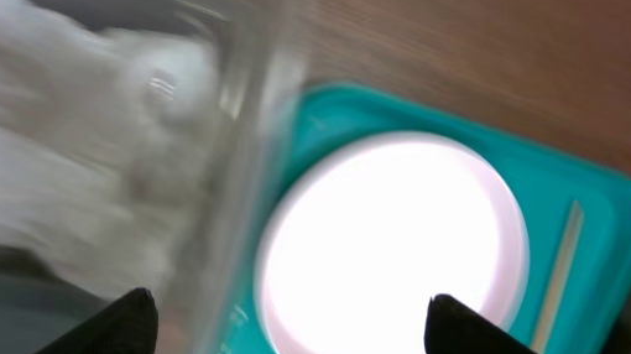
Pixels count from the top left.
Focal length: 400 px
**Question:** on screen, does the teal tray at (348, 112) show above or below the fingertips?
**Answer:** above

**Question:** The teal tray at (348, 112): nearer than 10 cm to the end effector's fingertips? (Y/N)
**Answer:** N

